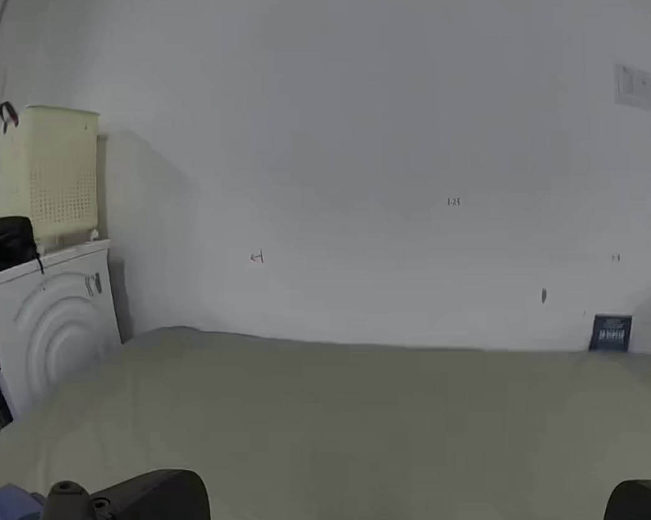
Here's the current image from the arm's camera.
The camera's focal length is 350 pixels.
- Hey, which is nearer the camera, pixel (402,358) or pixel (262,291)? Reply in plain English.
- Pixel (402,358) is nearer.
